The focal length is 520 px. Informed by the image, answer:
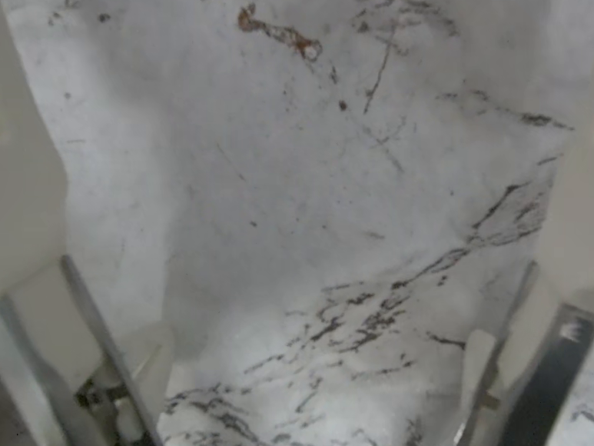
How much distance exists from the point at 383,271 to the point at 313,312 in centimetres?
1.8

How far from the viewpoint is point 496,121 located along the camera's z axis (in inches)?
4.24

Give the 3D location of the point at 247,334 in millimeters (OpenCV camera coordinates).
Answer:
(-11, 24, 120)

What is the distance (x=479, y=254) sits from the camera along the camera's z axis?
0.11m

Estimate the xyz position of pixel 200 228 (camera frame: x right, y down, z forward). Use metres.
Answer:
(-0.021, 0.001, 0.119)

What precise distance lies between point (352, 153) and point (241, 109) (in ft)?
0.09

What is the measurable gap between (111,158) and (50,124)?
1.5cm

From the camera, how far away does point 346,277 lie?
11.6 cm

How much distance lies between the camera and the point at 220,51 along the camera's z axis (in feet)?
0.37

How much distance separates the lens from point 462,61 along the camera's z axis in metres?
0.11

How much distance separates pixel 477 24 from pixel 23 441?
13.8cm

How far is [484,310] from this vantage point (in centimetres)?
11.3

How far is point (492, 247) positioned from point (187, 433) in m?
0.08

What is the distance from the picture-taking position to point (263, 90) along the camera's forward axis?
114mm

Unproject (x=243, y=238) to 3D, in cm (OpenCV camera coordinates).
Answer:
(-1.1, 0.3, 11.8)

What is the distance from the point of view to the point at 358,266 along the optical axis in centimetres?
11.5

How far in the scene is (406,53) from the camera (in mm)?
109

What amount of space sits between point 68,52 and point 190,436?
8.6 cm
